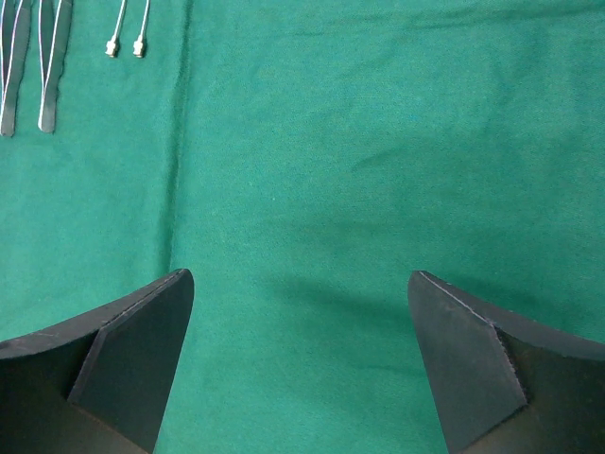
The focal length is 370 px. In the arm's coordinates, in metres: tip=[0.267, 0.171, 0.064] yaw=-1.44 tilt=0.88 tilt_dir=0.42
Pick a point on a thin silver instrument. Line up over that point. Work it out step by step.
Thin silver instrument: pixel (53, 24)
Where the gripper would land: (330, 255)
Offset right in the image ≈ -0.203 m
Offset up in the image ≈ 0.157 m
Image right, in the arm's axes = (cos(yaw), sin(yaw)) = (cos(-1.44), sin(-1.44)) = (0.130, -0.991)
Image up, in the arm's axes = (-sin(yaw), cos(yaw)) = (0.991, 0.130)
Move = offset right × image right + offset up × image up = -0.203 × (0.130, -0.991) + 0.157 × (0.991, 0.130) = (0.129, 0.222) m
Goal = tip + move = (0.267, 0.171) + (0.129, 0.222) = (0.396, 0.393) m
Distance to move = √(0.129² + 0.222²) = 0.257 m
Lined up to begin with (within 0.02 m)? 0.257 ≥ 0.02, so no
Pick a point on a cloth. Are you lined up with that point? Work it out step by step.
Cloth: pixel (303, 153)
Where the gripper would land: (330, 255)
Offset right in the image ≈ -0.017 m
Offset up in the image ≈ 0.058 m
Image right, in the arm's axes = (cos(yaw), sin(yaw)) = (cos(-1.44), sin(-1.44)) = (0.130, -0.991)
Image up, in the arm's axes = (-sin(yaw), cos(yaw)) = (0.991, 0.130)
Move = offset right × image right + offset up × image up = -0.017 × (0.130, -0.991) + 0.058 × (0.991, 0.130) = (0.055, 0.024) m
Goal = tip + move = (0.267, 0.171) + (0.055, 0.024) = (0.322, 0.195) m
Distance to move = √(0.055² + 0.024²) = 0.060 m
Lined up (within 0.02 m)? 0.060 ≥ 0.02, so no
